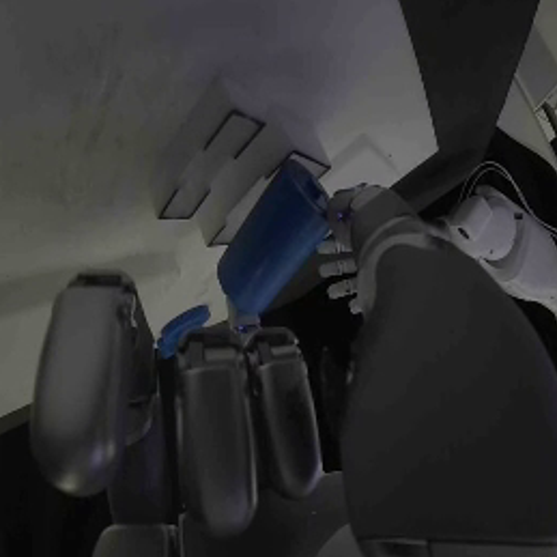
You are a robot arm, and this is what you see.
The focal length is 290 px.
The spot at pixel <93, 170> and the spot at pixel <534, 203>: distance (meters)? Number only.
1.429
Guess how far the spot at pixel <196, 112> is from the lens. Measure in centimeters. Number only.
9.9
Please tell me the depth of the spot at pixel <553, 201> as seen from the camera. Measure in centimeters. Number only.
89.5
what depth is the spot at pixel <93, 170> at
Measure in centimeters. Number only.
9.4
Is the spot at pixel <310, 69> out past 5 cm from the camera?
Yes.
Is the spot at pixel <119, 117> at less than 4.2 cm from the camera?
No.
